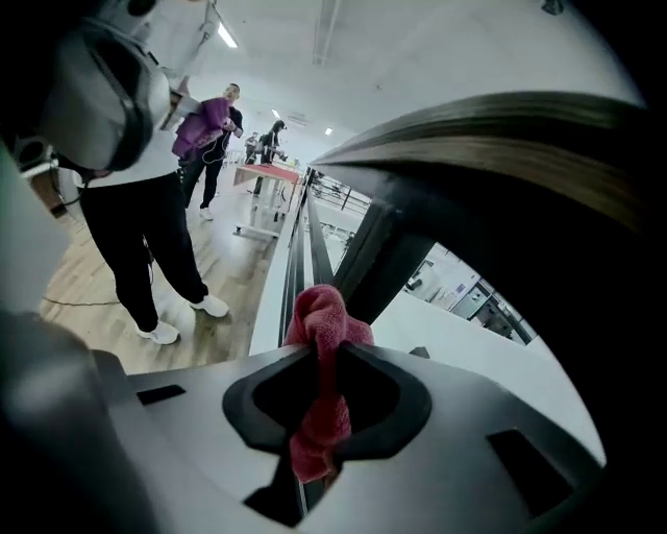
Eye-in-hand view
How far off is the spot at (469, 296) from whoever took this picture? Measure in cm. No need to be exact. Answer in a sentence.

Relative to the camera, the spot at (469, 296) sits at a depth of 603 cm.

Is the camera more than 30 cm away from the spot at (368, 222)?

No

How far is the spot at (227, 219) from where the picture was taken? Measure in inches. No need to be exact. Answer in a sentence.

The distance from the camera to the spot at (227, 219) is 79 in.

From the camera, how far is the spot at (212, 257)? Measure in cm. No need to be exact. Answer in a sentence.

Along the camera's viewing axis, the spot at (212, 257) is 133 cm out.

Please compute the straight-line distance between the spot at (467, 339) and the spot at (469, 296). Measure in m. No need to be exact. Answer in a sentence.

The real-world distance between the spot at (467, 339) and the spot at (469, 296) is approximately 7.29 m.

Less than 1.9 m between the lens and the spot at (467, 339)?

Yes

